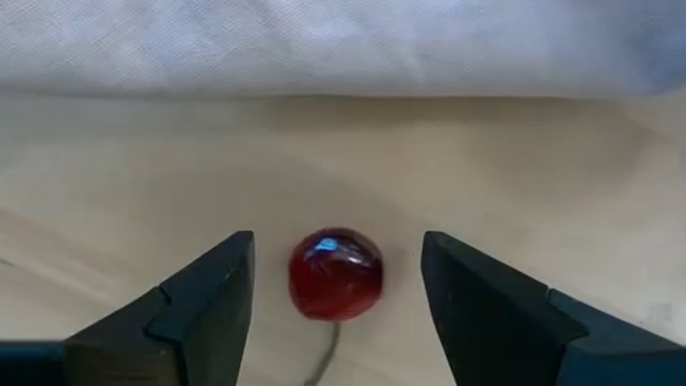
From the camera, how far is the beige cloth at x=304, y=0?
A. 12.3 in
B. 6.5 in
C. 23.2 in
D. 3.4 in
D. 3.4 in
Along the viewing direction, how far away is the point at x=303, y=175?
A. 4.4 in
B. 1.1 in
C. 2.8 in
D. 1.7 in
A. 4.4 in
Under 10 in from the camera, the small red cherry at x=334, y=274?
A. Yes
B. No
A. Yes
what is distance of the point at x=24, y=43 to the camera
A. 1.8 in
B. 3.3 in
B. 3.3 in
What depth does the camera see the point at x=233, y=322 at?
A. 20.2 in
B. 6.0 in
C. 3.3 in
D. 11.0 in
C. 3.3 in
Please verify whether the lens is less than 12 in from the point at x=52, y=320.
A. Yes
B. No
A. Yes
